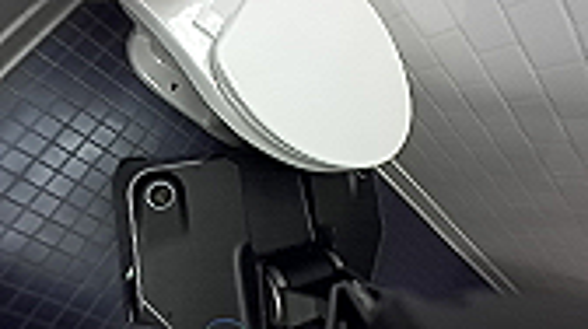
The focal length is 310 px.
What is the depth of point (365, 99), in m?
0.635
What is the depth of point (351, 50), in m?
0.614
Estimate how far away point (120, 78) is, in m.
0.834
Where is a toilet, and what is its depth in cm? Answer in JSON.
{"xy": [288, 64], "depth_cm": 54.1}
